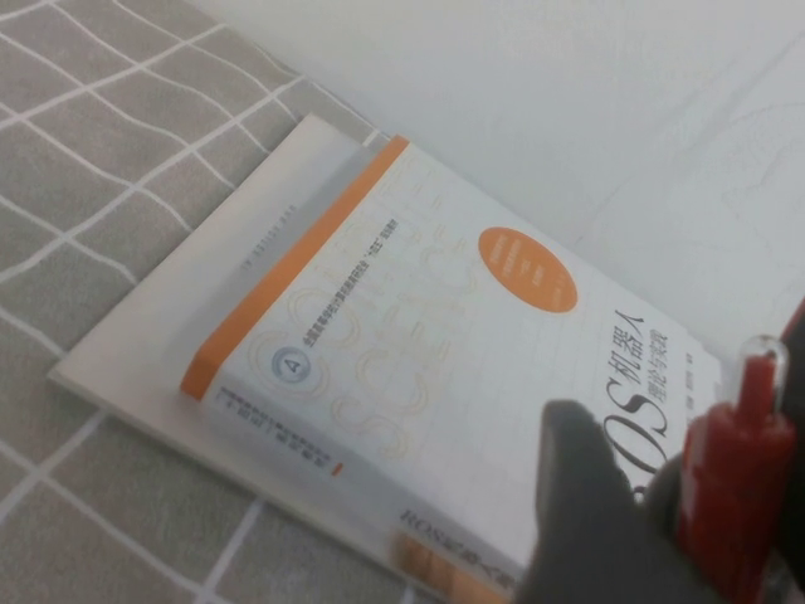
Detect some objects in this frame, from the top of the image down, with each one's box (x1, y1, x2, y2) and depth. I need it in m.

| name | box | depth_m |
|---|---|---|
| white book | [50, 116, 400, 573] | 0.225 |
| white and orange book | [181, 137, 719, 595] | 0.263 |

